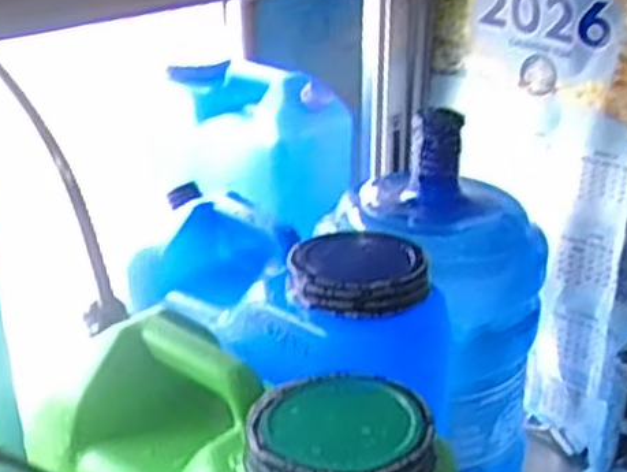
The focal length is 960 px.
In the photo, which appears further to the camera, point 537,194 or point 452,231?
point 537,194

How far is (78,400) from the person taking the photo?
707mm

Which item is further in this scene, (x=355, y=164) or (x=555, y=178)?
(x=355, y=164)

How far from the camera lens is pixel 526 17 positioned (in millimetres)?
1176

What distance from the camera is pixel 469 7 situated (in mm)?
1241

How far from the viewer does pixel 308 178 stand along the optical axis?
148.2cm

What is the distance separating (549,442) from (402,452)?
31.01 inches

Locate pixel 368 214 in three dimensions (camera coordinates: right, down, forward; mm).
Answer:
(64, -26, 1125)

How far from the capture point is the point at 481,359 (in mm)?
1025

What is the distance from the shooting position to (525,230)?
3.465ft

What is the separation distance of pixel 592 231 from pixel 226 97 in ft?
1.91

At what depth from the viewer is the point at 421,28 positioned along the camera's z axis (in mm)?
1281

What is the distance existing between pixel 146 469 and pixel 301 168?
85.0cm

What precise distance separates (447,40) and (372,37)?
0.382ft

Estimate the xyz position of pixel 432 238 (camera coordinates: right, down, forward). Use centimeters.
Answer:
(12.8, 0.3, 102.9)

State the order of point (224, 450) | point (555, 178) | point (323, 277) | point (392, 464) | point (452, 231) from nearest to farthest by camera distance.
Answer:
point (392, 464), point (224, 450), point (323, 277), point (452, 231), point (555, 178)

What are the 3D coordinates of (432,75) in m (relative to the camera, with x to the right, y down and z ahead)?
(0.162, -0.218, 1.304)

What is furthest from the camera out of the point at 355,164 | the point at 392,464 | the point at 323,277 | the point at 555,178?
the point at 355,164

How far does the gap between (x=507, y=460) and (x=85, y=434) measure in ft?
1.97

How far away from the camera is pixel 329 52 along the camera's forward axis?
4.719 ft

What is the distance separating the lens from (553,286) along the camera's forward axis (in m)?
1.27

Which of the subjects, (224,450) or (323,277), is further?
(323,277)

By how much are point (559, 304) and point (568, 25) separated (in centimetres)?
37.0
